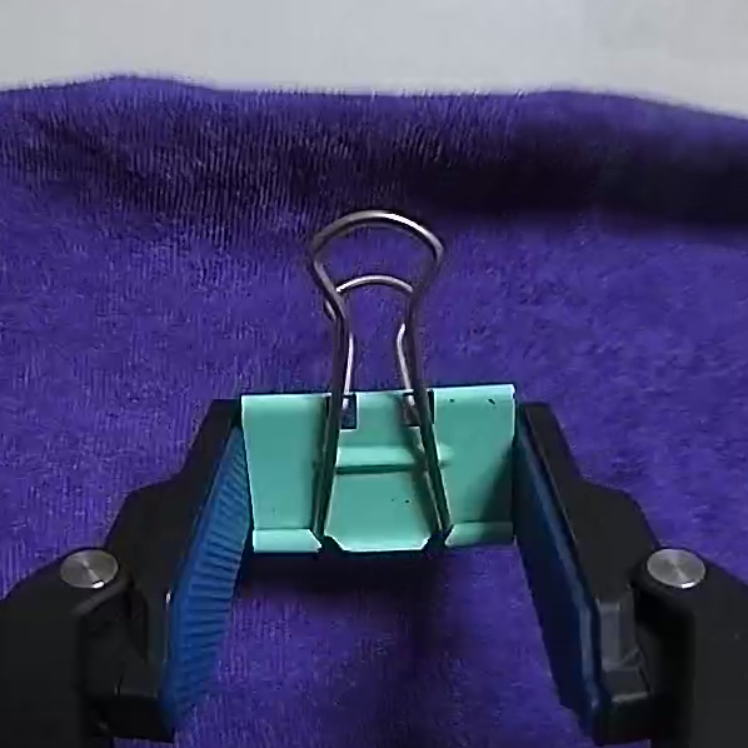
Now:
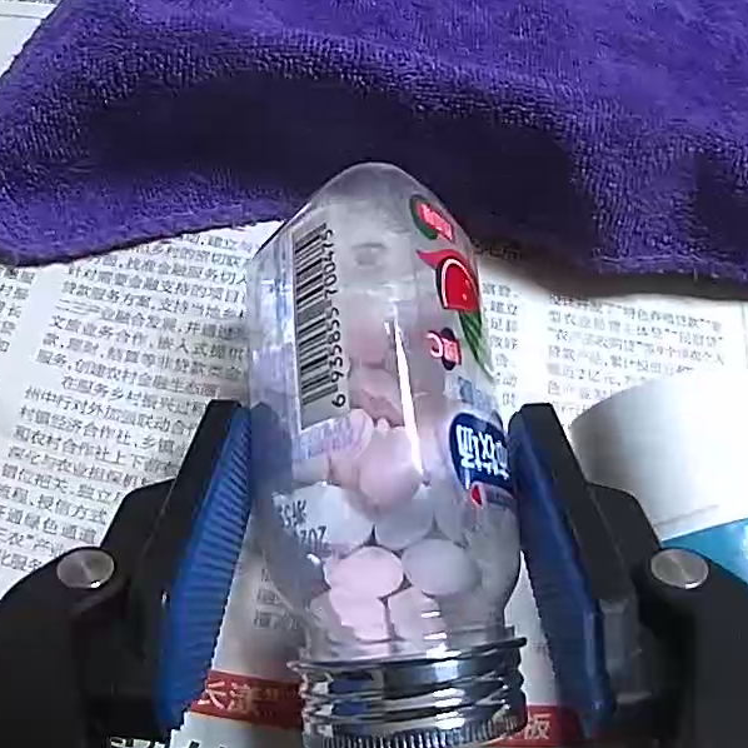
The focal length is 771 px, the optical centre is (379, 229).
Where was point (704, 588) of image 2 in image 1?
on the gripper
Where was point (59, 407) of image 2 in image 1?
out of view
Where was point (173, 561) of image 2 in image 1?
on the gripper
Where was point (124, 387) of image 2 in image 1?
out of view
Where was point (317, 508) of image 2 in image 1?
out of view
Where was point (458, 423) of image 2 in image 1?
out of view
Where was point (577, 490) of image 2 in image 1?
on the gripper
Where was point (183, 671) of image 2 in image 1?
on the gripper
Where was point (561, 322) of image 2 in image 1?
out of view
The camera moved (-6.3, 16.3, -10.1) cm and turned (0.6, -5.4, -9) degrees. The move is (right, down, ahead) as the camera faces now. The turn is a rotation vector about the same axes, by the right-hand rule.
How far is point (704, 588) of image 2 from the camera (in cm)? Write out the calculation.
In image 1: it moves with the camera, so can't triangulate
Estimated depth ≈ 7.0 cm
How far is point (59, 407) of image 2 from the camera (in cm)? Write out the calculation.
In image 1: out of view, so can't triangulate
Estimated depth ≈ 12.9 cm
